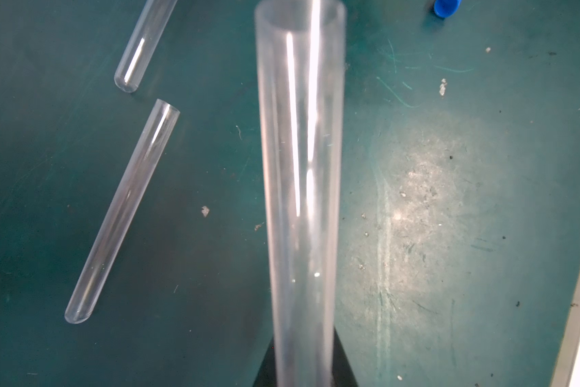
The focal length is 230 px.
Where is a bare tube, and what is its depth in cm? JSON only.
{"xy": [126, 82], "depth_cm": 16.1}
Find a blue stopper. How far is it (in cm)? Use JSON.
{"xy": [448, 1], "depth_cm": 15.8}
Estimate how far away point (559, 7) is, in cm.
16.5
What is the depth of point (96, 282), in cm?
15.5
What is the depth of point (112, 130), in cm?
16.1
